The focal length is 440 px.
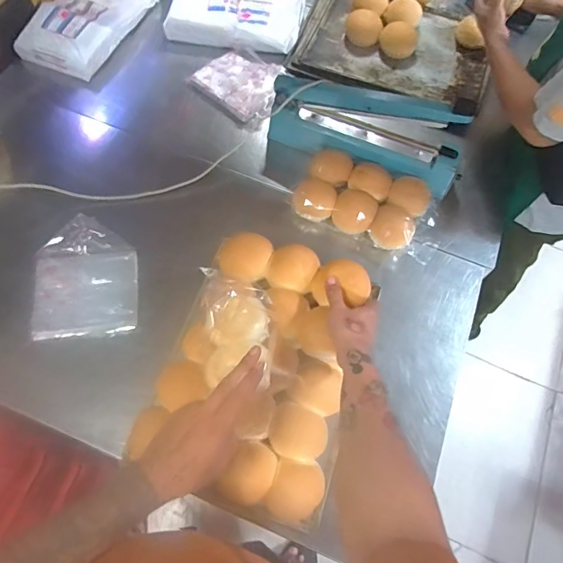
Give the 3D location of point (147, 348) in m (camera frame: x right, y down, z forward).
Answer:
(-0.243, 0.121, 0.804)

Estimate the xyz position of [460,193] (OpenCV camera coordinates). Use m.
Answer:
(0.398, -0.195, 0.986)

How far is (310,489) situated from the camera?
2.129ft

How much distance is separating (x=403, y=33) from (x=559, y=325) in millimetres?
1228

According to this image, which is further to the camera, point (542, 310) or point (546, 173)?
point (542, 310)

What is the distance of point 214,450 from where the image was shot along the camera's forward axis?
479 mm

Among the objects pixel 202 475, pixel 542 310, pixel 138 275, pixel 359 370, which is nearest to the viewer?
pixel 202 475

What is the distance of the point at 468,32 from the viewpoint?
112.7 cm

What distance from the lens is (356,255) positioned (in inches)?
36.80

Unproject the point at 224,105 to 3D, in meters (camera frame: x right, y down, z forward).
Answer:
(-0.136, -0.415, 1.045)

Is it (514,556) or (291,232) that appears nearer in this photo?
(291,232)

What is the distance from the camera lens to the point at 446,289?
890 millimetres

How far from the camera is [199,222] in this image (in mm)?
963

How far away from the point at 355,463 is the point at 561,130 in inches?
27.72

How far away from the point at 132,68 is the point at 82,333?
2.342ft

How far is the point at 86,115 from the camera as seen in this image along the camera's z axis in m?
1.09

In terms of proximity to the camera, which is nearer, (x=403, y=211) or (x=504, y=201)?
(x=403, y=211)

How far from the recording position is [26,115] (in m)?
1.13

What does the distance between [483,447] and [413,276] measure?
895mm

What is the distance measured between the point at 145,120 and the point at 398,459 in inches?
40.13

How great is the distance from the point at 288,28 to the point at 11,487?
3.970 feet

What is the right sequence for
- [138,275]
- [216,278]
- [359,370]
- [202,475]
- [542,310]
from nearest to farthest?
[202,475]
[359,370]
[216,278]
[138,275]
[542,310]

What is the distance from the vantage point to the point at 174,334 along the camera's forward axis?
0.81m
